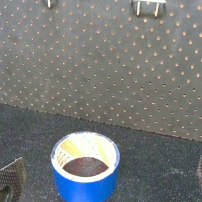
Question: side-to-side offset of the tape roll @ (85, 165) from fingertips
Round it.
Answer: 4 cm left

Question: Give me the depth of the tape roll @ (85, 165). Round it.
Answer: Approx. 29 cm

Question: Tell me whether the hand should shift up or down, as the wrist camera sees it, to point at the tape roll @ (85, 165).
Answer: Down

